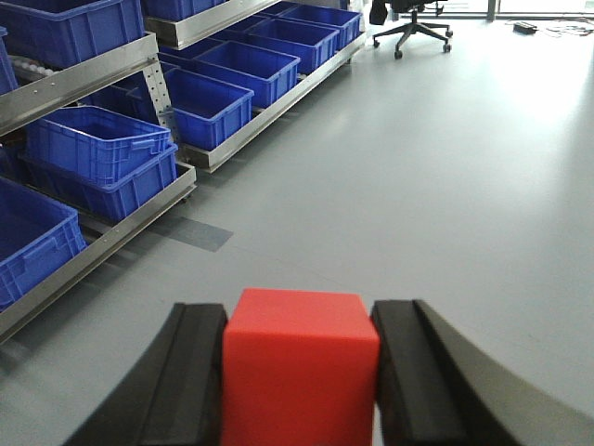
(1) So how far is the surface at (233, 163) from the red cube at (298, 367)?
Solution: 231 cm
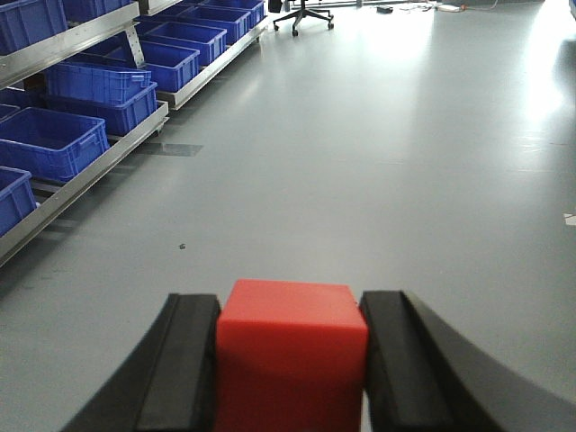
(2) So how far is the surface at (59, 258) from the surface at (168, 175)?
Solution: 67 cm
